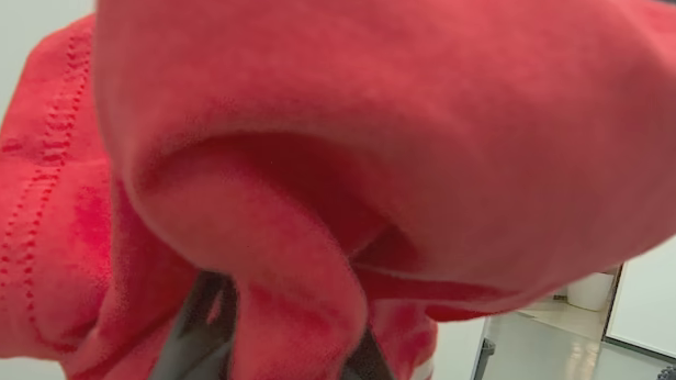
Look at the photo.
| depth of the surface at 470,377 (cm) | 154.5 |
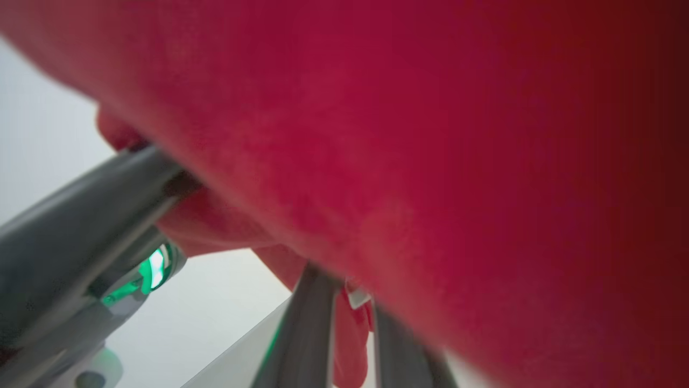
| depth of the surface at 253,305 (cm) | 79.2 |
